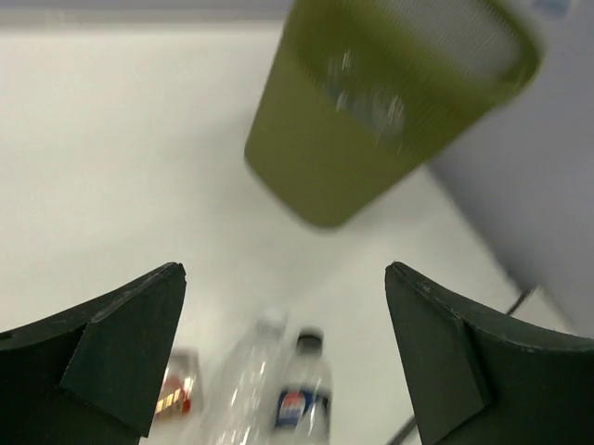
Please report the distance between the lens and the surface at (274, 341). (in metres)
about 0.392 metres
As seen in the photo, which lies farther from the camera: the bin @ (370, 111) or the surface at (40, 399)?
the bin @ (370, 111)
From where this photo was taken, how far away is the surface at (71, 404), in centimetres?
about 7.5 centimetres
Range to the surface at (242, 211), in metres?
about 0.504 metres
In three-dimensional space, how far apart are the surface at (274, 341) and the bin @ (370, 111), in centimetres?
about 25.7 centimetres
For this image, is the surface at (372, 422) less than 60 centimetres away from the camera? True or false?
true
